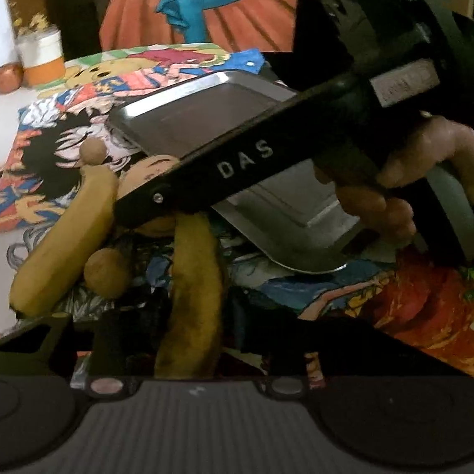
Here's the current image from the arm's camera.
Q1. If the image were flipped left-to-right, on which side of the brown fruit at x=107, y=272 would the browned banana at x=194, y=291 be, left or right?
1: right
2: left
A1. 2

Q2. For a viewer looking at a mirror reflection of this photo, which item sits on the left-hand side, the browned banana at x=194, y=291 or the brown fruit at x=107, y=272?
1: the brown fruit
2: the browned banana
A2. 2

